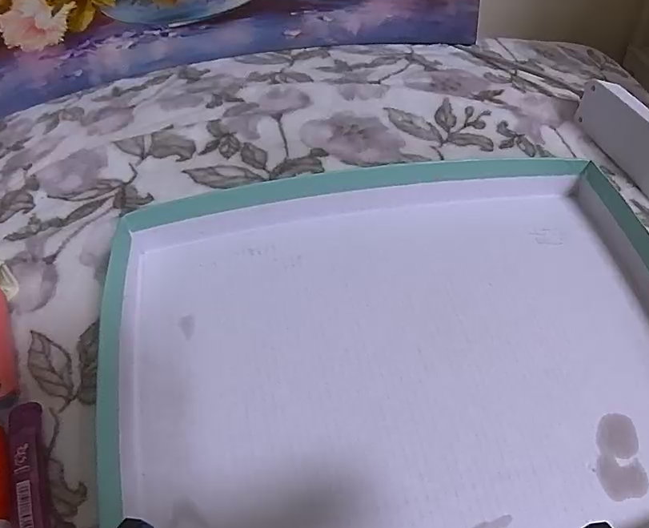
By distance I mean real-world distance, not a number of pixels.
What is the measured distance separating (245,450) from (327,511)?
0.045m

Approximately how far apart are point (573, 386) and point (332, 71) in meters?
0.339

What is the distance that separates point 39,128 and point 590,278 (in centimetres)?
48.3

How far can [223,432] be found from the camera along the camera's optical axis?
8.06 inches

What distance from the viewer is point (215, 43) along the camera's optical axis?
454mm

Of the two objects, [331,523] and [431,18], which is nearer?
[331,523]

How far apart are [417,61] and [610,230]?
25.9 cm

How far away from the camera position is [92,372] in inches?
9.11

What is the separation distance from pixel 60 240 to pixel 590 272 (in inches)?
13.22

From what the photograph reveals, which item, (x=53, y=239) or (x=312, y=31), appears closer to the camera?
(x=53, y=239)

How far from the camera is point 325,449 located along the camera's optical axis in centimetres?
19.7

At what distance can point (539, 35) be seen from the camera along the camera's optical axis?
53.5cm

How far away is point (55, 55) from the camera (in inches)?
16.85

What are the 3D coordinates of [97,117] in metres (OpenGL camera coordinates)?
(-0.207, 0.145, -0.408)

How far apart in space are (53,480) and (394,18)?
479 mm

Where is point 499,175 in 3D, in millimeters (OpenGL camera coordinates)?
(107, 59, -291)

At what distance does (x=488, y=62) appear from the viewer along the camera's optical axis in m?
0.453

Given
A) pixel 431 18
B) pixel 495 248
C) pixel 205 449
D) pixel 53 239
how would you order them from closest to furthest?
pixel 205 449 → pixel 495 248 → pixel 53 239 → pixel 431 18

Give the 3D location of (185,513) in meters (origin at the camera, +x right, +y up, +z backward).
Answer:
(-0.061, -0.101, -0.180)

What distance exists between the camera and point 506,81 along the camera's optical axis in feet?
1.387

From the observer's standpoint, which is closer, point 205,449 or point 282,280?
point 205,449

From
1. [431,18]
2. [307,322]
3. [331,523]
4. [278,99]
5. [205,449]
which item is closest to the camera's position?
[331,523]

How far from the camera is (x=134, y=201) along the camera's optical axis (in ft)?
1.046
